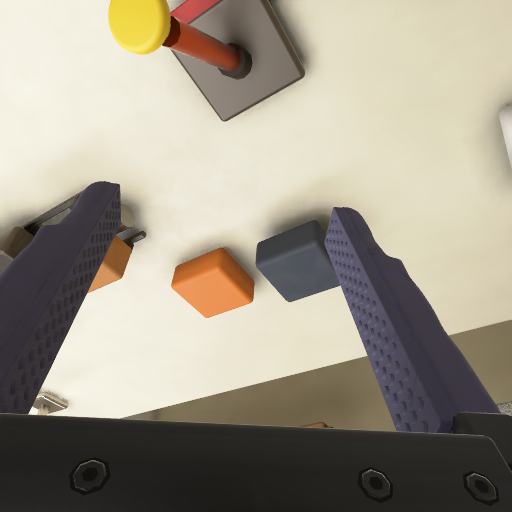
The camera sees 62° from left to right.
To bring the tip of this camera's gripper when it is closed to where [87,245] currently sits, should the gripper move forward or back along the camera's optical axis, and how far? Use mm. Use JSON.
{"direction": "back", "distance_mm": 45}

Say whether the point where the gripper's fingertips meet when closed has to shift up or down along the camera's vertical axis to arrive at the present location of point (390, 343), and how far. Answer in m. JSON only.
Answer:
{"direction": "down", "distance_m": 0.038}

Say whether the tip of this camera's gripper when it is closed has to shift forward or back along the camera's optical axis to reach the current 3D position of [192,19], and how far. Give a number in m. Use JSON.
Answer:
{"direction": "forward", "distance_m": 0.253}

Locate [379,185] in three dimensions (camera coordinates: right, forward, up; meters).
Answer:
(0.166, 0.575, 0.095)

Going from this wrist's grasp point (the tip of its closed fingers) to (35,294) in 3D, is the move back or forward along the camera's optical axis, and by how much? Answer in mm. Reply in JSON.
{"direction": "back", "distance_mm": 70}

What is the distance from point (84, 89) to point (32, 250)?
456 mm

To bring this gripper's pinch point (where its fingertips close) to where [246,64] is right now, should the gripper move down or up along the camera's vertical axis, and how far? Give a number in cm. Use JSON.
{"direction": "up", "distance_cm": 17.6}

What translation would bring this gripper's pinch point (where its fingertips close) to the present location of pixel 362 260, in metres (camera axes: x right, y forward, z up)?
(0.044, -0.035, -0.018)

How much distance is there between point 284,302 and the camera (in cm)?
76.7

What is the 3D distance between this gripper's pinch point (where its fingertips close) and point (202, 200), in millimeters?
451

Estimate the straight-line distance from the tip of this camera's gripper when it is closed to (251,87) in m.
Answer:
0.341

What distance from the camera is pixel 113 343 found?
895 mm

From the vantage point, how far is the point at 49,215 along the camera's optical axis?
2.070ft

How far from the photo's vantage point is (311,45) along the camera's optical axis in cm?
45.2

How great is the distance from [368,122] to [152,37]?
0.307m

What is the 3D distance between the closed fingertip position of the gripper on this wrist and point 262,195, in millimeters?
436

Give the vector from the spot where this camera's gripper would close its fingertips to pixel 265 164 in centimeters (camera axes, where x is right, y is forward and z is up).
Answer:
(2.4, 39.3, 10.4)

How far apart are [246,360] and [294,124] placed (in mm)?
557

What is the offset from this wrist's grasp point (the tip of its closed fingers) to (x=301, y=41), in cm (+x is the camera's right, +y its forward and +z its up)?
(5.9, 28.2, 20.9)

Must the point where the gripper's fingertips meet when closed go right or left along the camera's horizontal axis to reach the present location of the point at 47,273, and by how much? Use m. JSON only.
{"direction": "left", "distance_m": 0.039}
